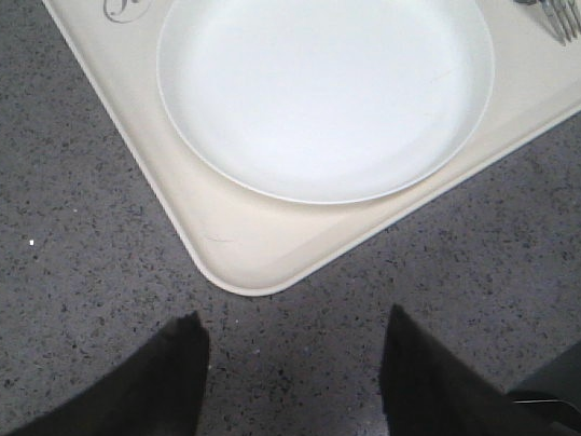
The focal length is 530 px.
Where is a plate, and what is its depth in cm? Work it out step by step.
Pixel: (317, 101)
Edges: (163, 101), (487, 101)
Apparent size = 487 - 163 = 324 px
Real size ≈ 17.5 cm
Depth = focal length · real size / apparent size = 530 · 17.5 / 324 = 28.6 cm
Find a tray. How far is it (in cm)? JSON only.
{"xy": [254, 243], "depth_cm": 27.4}
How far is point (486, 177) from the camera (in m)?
0.29
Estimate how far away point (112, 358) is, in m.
0.25
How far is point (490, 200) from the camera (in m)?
0.28
